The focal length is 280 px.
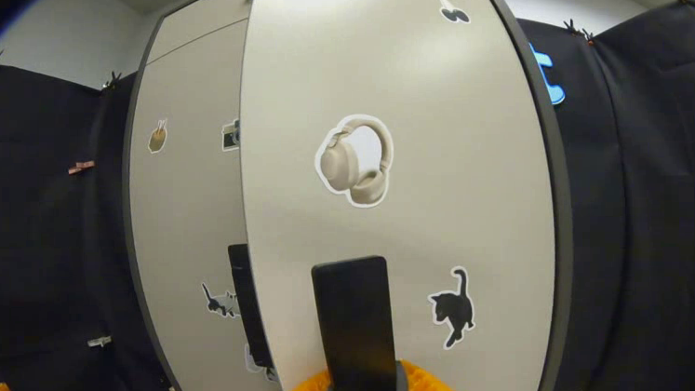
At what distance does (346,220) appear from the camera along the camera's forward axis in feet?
0.380

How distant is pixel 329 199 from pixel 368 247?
2.8 centimetres

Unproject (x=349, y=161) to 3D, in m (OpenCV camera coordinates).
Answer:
(0.001, -0.017, 0.119)

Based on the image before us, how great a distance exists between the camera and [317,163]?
11.5cm

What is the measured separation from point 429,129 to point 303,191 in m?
0.070

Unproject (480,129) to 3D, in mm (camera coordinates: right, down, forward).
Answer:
(73, -45, 142)

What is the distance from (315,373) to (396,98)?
0.497ft

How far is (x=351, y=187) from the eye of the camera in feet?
0.388

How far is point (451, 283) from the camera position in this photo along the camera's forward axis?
126 mm

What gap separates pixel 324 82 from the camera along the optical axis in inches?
4.76

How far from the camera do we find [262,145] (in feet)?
0.361

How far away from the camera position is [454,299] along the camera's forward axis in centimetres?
12.6

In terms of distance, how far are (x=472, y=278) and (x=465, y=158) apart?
0.071m

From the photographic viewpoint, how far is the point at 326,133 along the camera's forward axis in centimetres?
11.8

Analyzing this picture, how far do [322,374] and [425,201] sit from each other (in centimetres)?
10.2

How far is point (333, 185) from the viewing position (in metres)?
0.116

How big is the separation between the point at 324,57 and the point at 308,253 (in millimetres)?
107

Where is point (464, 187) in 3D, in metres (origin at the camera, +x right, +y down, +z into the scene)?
(0.059, -0.006, 0.134)
